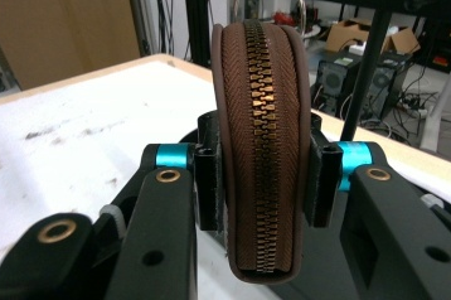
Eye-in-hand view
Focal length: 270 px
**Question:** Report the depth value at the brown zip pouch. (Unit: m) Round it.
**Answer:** 0.09m

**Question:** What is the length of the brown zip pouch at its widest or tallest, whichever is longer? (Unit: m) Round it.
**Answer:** 0.10m

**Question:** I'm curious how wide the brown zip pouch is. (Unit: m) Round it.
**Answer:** 0.03m

